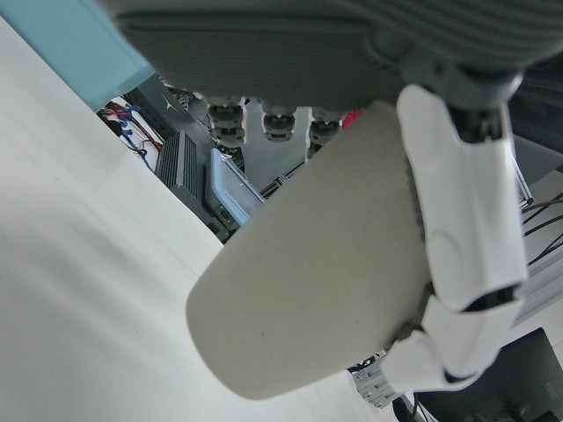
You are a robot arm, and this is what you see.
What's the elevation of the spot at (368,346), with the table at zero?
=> 152 mm
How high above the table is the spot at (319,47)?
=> 185 mm
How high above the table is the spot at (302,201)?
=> 161 mm
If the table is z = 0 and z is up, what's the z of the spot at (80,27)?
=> 51 mm
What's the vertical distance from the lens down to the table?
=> 174 mm
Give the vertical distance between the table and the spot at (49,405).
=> 0 mm
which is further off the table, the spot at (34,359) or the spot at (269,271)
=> the spot at (269,271)
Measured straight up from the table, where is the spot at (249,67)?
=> 171 mm
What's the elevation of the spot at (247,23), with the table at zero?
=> 176 mm
